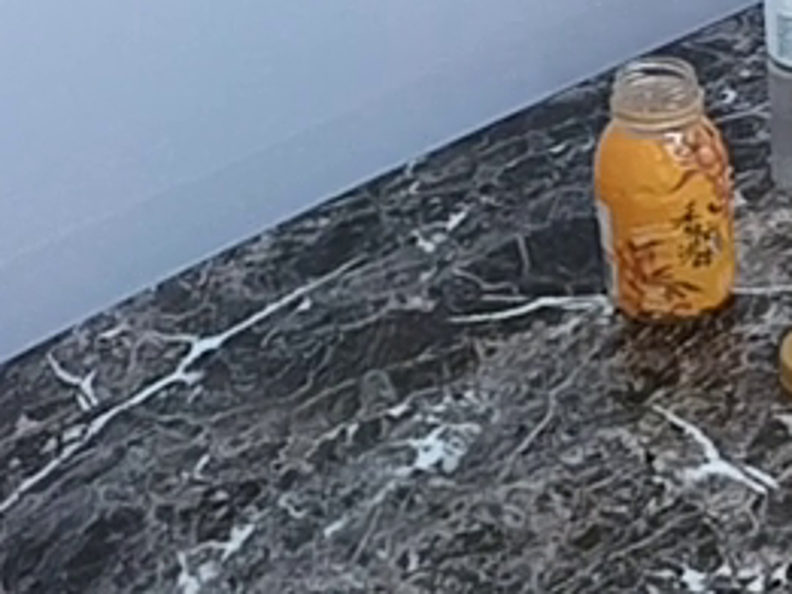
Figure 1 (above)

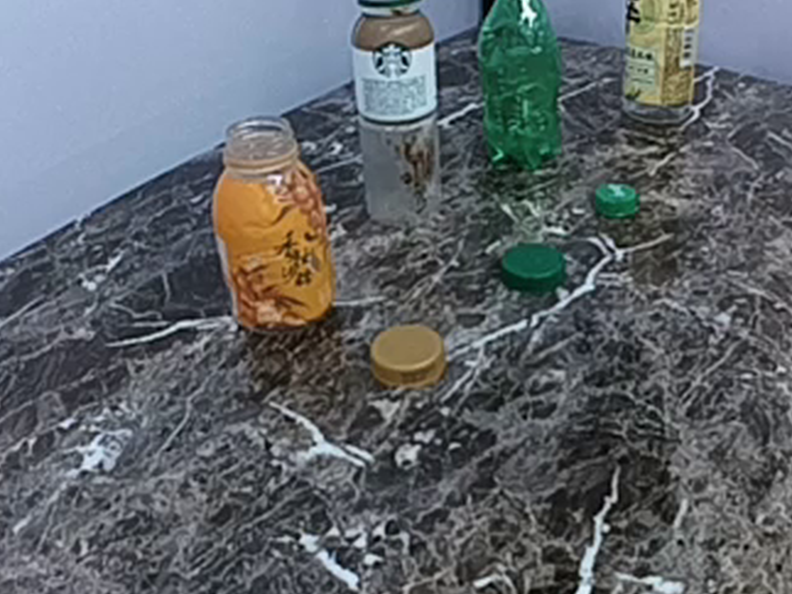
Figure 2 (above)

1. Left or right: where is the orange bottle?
Left.
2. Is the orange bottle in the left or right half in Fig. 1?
Right.
